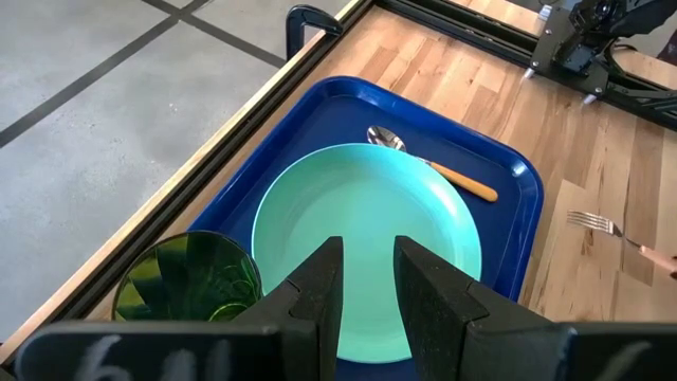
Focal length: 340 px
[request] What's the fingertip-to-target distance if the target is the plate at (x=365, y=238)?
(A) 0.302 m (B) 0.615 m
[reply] A
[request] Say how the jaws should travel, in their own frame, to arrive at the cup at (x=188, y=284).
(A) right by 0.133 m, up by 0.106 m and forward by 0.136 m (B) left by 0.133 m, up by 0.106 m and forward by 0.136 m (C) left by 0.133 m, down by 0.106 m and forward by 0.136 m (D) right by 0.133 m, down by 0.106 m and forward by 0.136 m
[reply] C
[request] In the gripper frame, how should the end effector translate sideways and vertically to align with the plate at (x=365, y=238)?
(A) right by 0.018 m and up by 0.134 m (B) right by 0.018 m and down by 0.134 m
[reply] B
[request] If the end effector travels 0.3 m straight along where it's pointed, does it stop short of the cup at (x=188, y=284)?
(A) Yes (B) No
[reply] B
